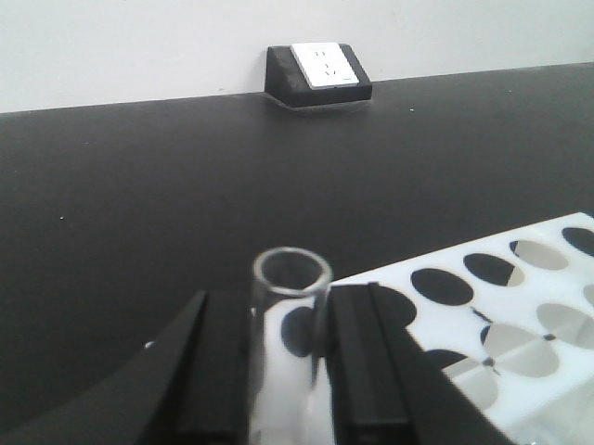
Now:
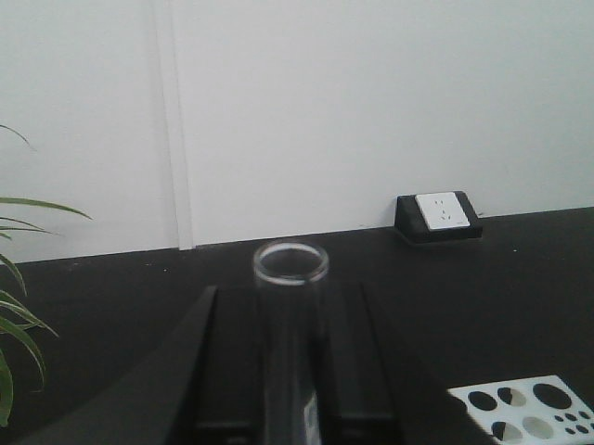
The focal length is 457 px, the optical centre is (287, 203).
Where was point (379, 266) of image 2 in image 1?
[249, 132]
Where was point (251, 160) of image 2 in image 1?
out of view
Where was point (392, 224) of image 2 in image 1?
[261, 88]
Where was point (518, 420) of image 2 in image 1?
[566, 295]
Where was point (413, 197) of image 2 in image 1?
[288, 47]
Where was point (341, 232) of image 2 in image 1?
[192, 98]
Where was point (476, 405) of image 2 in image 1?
[481, 278]
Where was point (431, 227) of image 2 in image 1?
[313, 84]
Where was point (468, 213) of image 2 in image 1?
[355, 69]
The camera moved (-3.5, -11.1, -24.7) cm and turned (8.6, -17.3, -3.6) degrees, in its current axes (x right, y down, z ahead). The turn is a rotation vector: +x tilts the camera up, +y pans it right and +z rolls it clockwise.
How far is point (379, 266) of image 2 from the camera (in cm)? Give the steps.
In image 1: (249, 132)
Lens distortion: small
Corrected for the turn = (249, 132) rotated by (-8.6, 17.3, 3.6) degrees = (391, 203)
Parallax in y = 203 − 266 = -63 px
Pixels from centre = 203 − 203 = 0 px
Depth = (focal length × move down − pixels from centre × move ahead) / parallax = (457 × (-11.1) − 0 × (-24.7)) / (-63) = (-5072.7 − 0) / (-63) = -5072.7 / (-63) = 80.5 cm
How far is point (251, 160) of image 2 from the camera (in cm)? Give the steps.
In image 1: out of view, so can't triangulate
Depth by eye ≈ 84.5 cm
